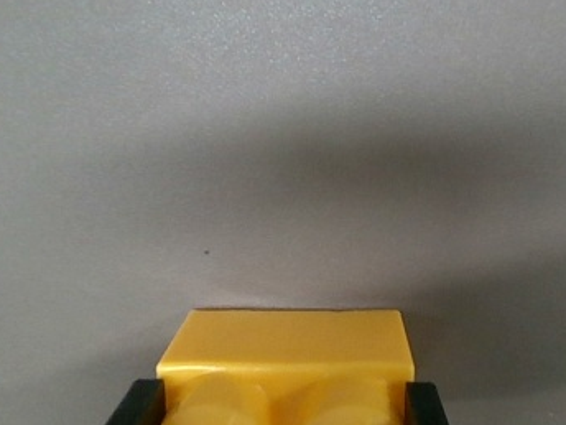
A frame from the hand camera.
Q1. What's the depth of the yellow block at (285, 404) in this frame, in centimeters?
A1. 15.7 centimeters

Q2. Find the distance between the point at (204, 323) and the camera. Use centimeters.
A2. 18.4 centimeters

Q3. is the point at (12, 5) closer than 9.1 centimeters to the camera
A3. Nope

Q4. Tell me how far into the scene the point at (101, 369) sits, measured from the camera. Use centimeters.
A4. 20.4 centimeters

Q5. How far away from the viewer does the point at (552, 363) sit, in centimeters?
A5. 18.8 centimeters

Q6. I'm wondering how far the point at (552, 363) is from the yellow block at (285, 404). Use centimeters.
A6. 8.6 centimeters

